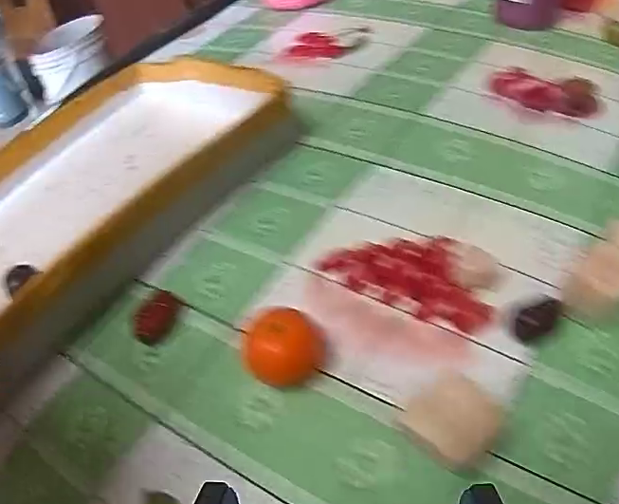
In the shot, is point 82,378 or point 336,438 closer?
point 336,438

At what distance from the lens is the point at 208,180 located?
33.4cm

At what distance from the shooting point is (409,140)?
1.213 ft

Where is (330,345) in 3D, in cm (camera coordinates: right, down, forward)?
(1.0, 4.3, 26.7)

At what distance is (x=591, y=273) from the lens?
0.232 metres

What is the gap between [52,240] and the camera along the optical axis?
1.194 ft

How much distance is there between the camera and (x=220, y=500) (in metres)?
0.107

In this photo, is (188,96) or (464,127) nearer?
(464,127)

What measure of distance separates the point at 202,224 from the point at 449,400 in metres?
0.195

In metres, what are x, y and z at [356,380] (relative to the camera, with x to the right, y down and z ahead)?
(0.021, 0.056, 0.252)

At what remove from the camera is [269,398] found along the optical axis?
253 mm

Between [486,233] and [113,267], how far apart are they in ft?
0.656

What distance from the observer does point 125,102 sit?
472 mm

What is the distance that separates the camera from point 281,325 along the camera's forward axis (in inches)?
9.69

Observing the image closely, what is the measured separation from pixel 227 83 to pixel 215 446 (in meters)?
0.258

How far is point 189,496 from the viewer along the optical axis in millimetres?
224

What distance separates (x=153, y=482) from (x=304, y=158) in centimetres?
22.1

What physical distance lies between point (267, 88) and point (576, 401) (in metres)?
0.264

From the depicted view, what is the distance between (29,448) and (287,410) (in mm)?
133

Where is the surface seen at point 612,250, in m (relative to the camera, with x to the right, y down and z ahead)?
(0.136, -0.005, 0.238)

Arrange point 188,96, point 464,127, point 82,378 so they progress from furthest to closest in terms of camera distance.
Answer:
1. point 188,96
2. point 464,127
3. point 82,378

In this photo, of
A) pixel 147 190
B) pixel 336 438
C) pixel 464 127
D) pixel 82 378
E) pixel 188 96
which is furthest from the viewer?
pixel 188 96

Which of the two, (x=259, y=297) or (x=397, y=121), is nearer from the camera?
(x=259, y=297)
